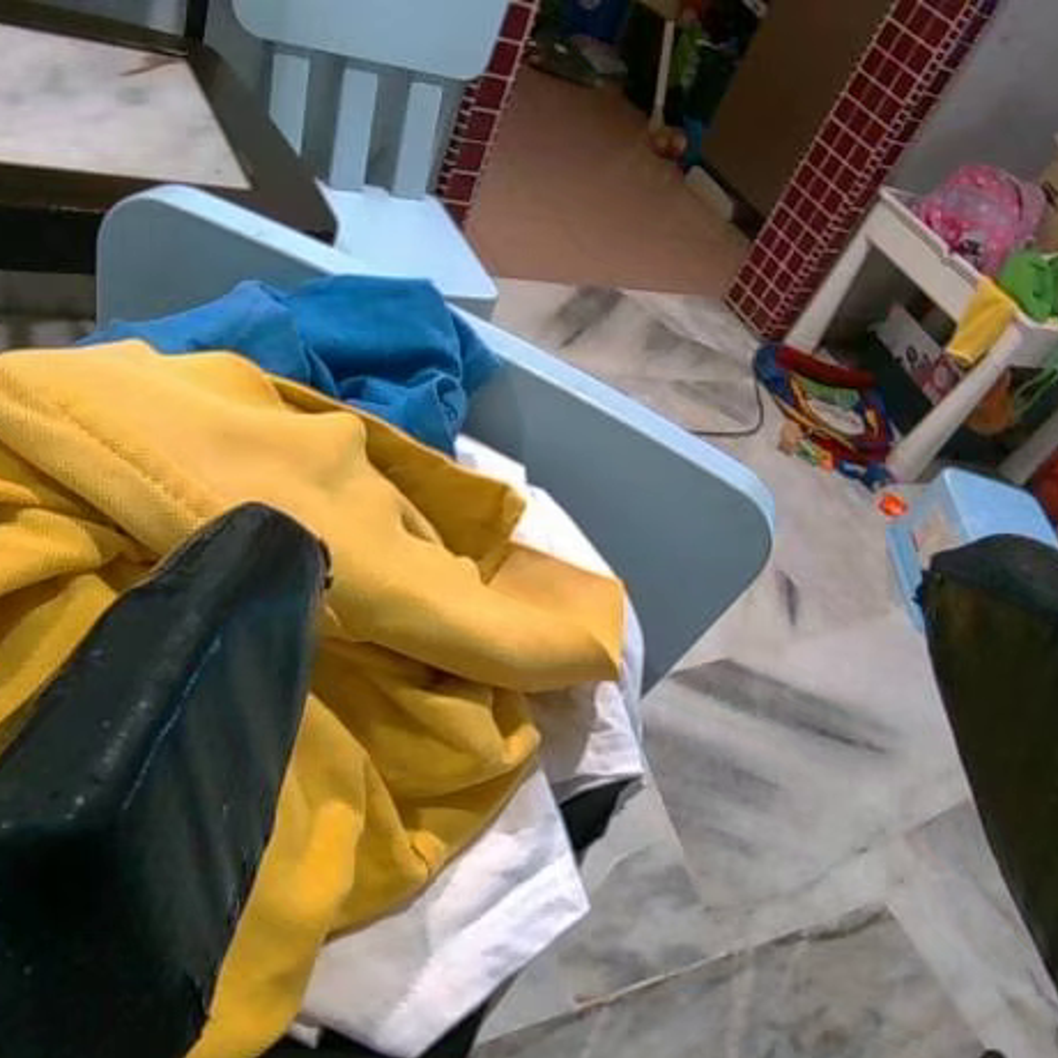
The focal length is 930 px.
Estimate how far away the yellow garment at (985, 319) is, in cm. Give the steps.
Real span ≈ 14.6 cm
Edges: (962, 366), (1000, 290)
Apparent span = √((1000 − 962)² + (366 − 290)²) = 85 px
Distance = focal length × real span ÷ apparent span = 930 × 14.6 ÷ 85 = 159.7 cm
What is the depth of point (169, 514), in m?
0.22
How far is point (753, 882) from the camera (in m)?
1.08
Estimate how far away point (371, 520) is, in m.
0.27
